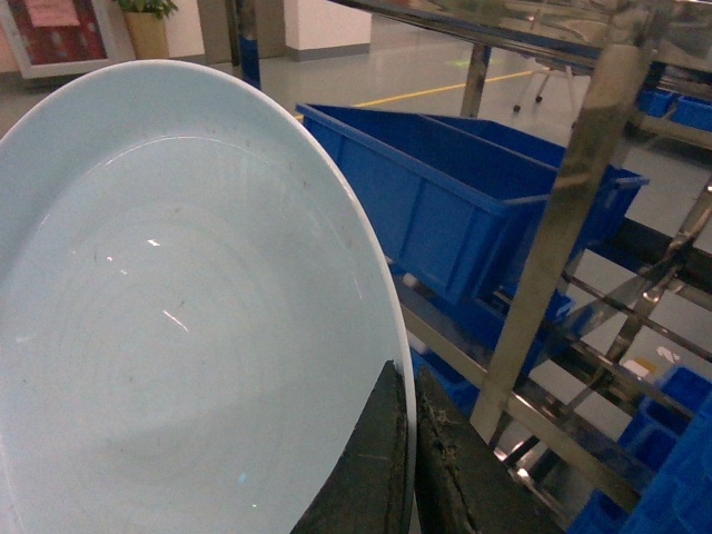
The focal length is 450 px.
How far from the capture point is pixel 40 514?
13.9 centimetres

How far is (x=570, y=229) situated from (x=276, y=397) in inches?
14.42

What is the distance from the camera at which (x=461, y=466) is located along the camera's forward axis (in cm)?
7.0

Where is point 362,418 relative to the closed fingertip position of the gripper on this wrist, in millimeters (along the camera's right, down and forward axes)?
(-9, 2, -22)

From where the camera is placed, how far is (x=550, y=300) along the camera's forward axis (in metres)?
0.453

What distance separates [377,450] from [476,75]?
1.313 meters

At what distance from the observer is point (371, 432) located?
2.98 inches

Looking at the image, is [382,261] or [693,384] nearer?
[382,261]

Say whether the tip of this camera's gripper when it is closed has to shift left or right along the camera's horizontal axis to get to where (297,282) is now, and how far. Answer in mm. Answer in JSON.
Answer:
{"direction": "left", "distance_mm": 27}

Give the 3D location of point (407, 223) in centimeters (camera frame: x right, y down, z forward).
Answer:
(6.6, -8.4, 68.1)

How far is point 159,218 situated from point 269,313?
50mm

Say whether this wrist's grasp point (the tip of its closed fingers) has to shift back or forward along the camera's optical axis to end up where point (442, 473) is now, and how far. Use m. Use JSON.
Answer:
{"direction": "back", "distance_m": 0.030}

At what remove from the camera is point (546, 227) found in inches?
16.74

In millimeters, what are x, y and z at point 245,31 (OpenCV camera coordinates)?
(-212, -441, 791)

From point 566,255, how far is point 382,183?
0.359m

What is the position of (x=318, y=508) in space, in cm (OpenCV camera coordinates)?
(-0.6, 3.2, 6.2)

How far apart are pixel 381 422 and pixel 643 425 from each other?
1080mm

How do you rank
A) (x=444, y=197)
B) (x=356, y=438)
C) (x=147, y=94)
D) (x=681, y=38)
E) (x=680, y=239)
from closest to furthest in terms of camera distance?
(x=356, y=438) < (x=147, y=94) < (x=681, y=38) < (x=444, y=197) < (x=680, y=239)

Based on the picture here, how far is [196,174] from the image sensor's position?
0.437ft

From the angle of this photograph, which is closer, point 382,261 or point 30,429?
point 382,261

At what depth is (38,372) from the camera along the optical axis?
147 millimetres

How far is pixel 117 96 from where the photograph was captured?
0.430 ft

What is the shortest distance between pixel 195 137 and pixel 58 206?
0.191 ft

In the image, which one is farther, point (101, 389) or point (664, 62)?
point (664, 62)

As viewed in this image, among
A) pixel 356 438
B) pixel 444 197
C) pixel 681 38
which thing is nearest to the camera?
pixel 356 438

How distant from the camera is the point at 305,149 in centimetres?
10.4

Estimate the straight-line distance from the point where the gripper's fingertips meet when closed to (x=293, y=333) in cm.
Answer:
3.5
